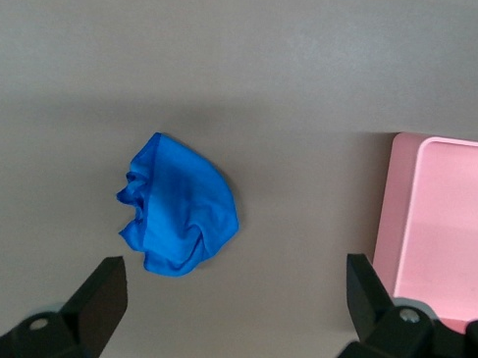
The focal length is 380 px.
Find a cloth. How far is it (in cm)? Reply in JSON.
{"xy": [179, 196], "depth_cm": 43.1}
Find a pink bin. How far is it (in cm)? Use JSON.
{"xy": [476, 237], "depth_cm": 44.7}
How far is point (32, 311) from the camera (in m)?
0.48
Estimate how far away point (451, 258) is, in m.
0.45
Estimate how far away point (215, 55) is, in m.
0.44
